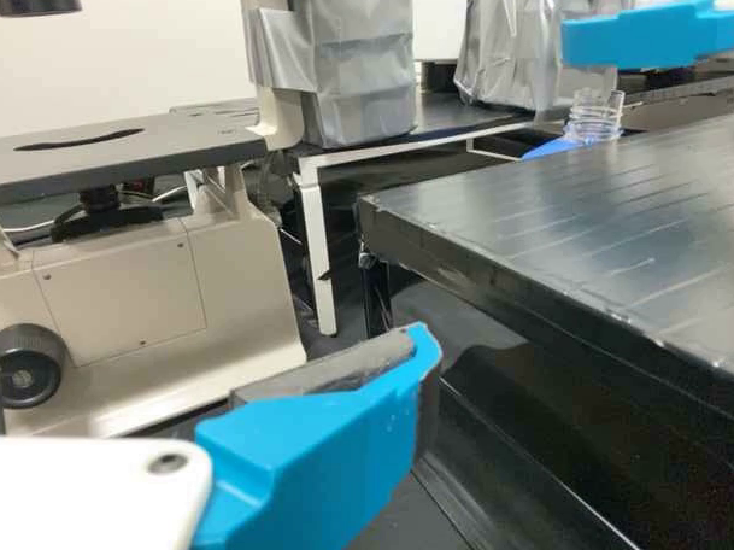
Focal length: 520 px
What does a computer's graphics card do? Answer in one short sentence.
It processes and produces the images shown on the screen.

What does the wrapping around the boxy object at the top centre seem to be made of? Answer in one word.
Plastic

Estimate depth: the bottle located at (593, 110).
Roughly 355 millimetres.

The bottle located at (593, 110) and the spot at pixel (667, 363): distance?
Roughly 267 millimetres.

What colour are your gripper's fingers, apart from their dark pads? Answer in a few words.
Bright blue

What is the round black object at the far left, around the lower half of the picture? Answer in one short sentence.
It is a knob on the side of a beige piece of equipment.

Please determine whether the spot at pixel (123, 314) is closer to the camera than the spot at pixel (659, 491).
No.

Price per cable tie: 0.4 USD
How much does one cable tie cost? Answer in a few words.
0.4 USD

